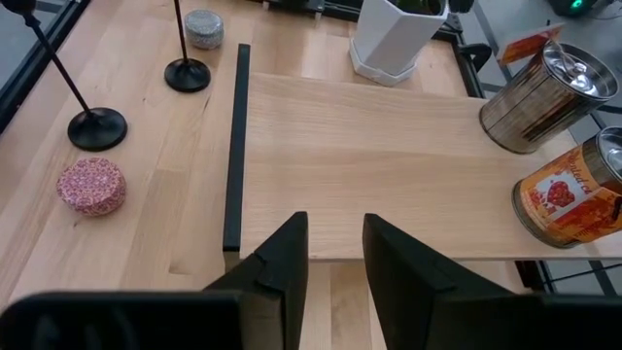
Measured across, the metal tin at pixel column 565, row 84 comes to 7.3 centimetres.
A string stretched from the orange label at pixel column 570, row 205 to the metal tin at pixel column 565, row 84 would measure 11.6 centimetres.
